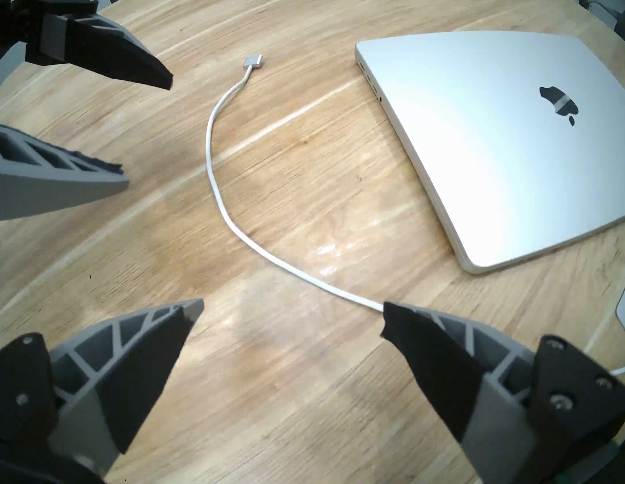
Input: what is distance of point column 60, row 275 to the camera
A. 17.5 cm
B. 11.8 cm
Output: A
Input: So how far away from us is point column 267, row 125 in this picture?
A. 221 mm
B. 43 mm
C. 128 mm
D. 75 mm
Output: A
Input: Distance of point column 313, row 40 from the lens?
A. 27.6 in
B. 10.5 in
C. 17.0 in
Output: B
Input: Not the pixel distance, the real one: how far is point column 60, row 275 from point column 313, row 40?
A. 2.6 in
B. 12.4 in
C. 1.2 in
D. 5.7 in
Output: B
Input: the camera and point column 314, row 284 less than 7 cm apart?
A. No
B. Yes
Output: A
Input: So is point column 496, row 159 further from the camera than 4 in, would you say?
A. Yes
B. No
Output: A
